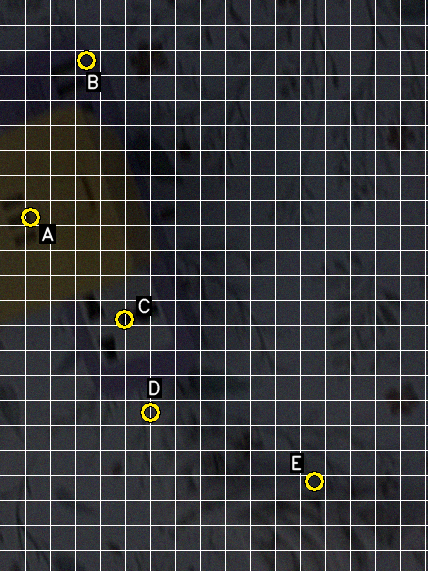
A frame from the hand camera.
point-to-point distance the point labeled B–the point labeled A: 94 millimetres
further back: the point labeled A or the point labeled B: the point labeled B
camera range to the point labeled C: 230 millimetres
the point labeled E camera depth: 264 millimetres
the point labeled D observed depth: 265 millimetres
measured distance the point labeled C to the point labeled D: 60 millimetres
